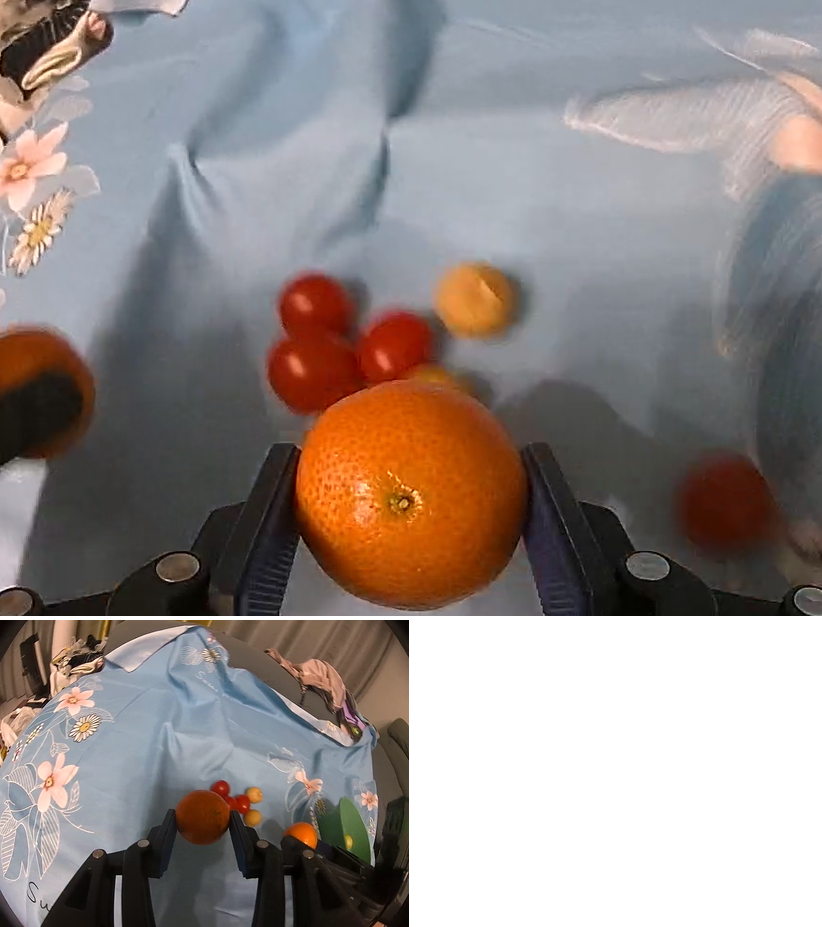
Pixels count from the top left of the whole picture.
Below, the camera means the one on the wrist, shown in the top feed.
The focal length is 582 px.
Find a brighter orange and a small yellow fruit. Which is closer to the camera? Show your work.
Brighter orange: at (412, 492), depth ≈ 9.2 cm
Small yellow fruit: at (475, 298), depth ≈ 19.1 cm
Depths: 9.2 < 19.1
Closer to the camera: brighter orange
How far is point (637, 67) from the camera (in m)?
0.250
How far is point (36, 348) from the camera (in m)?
0.140
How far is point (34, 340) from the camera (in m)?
0.141
